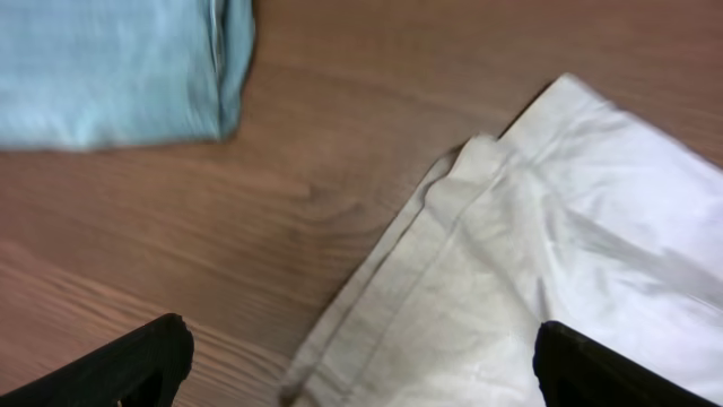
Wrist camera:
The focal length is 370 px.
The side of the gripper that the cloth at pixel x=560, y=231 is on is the right.
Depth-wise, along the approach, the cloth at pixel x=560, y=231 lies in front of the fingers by 15.3 cm.
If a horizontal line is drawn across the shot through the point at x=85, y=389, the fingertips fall above it.
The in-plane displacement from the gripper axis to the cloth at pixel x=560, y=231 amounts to 14.0 cm to the right and 5.8 cm down.
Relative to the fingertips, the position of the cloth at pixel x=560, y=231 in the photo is higher.
